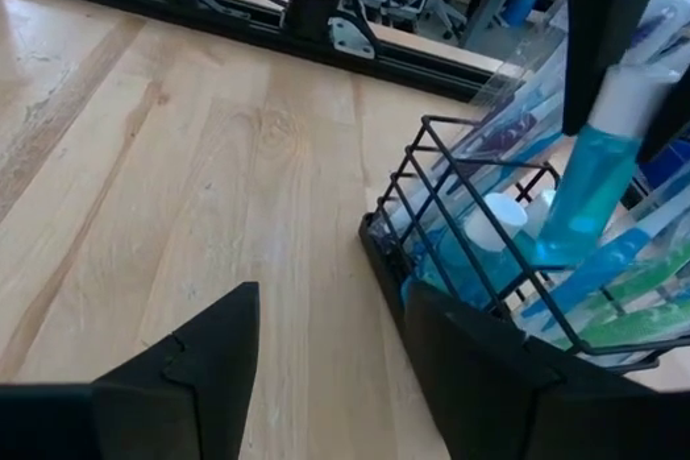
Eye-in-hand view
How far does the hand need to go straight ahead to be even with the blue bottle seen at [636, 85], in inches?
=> Estimated 2.2 inches.
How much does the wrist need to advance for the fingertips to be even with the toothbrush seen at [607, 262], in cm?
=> Approximately 5.7 centimeters.
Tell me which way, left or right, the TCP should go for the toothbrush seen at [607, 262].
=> Right, that's it.
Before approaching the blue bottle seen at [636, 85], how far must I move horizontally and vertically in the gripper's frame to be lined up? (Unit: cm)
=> It's 10.8 centimeters right and 5.0 centimeters up in the gripper's frame.
